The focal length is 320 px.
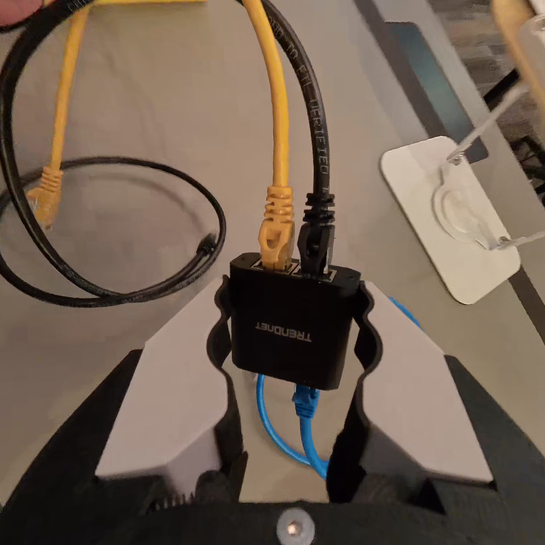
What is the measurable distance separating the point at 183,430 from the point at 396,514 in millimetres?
45

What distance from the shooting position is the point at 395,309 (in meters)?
0.107

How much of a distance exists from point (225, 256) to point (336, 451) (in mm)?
206

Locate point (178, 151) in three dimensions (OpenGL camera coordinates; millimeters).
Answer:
(-89, 113, -330)

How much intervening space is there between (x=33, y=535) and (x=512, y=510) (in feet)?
0.267

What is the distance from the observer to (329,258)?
0.397 feet

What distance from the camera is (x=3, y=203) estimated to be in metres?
0.260

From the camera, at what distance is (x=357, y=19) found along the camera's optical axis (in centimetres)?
50.8

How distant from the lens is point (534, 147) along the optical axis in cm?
174.6

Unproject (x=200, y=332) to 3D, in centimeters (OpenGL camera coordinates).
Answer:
(-2.2, -1.9, -9.8)

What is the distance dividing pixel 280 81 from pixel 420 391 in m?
0.106

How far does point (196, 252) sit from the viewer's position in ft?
0.977

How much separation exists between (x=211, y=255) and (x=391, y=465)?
25.2 centimetres

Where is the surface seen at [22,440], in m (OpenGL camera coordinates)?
(-0.167, -0.114, -0.211)

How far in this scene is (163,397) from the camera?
0.075 meters

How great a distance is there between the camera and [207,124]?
35.2 centimetres

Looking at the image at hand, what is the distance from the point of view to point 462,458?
5.7 centimetres

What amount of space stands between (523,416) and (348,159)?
389mm
